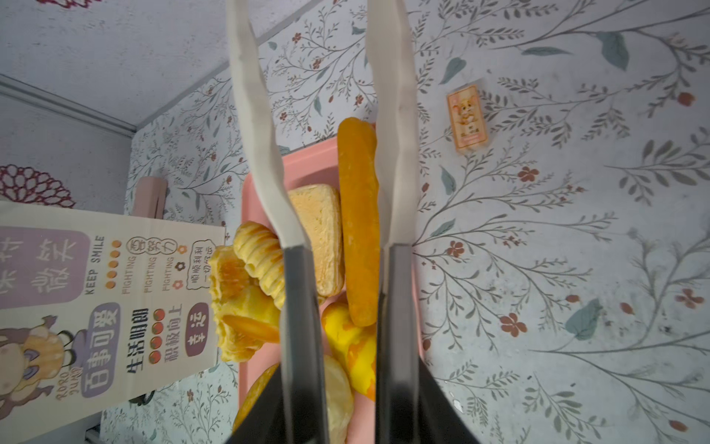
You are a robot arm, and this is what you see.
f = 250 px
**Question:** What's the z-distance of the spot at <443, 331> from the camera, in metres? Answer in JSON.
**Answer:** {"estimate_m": 0.244}

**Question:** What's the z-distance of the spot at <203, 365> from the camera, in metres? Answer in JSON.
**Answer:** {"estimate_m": 0.387}

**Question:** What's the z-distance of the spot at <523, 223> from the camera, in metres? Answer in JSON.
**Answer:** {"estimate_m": 0.224}

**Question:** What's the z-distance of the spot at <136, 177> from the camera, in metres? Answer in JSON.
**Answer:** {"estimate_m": 0.646}

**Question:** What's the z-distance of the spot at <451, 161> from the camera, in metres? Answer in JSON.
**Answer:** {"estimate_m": 0.262}

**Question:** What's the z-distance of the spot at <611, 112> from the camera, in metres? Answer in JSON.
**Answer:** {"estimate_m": 0.204}

